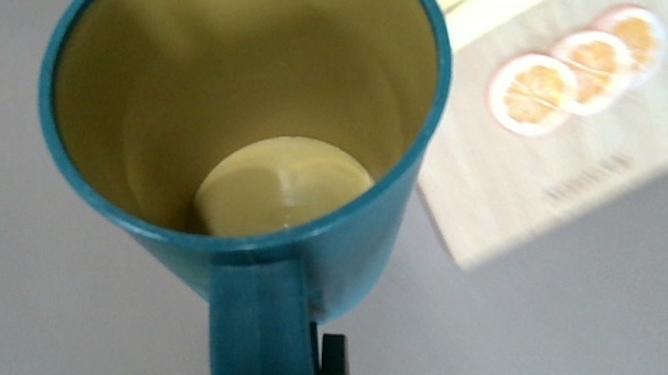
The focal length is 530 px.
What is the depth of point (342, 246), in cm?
10.2
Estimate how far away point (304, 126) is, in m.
0.182
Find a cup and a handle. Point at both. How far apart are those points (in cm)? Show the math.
Cup: at (244, 79), depth ≈ 15.8 cm
Handle: at (262, 370), depth ≈ 9.4 cm
Difference across the image ≈ 6.6 cm
Depth difference = 15.8 − 9.4 = 6.4 cm
Straight-line distance = √(difference across the image² + depth difference²) = √(6.6² + 6.4²) = 9.2 cm
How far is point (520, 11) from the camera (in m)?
0.355
